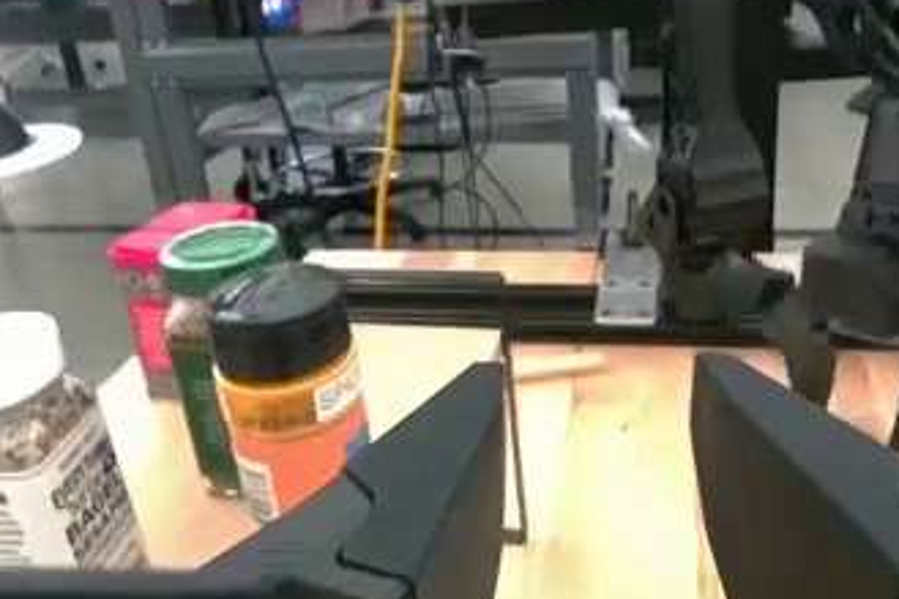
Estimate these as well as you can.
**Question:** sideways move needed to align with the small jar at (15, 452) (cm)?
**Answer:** left by 17 cm

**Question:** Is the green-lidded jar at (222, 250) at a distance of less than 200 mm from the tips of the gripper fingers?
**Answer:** no

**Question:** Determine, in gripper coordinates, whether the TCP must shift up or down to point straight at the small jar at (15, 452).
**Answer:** down

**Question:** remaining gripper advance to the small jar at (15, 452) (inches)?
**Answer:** approx. 5 in

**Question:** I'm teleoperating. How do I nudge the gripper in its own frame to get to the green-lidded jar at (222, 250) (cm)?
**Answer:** left by 13 cm, down by 6 cm, forward by 22 cm

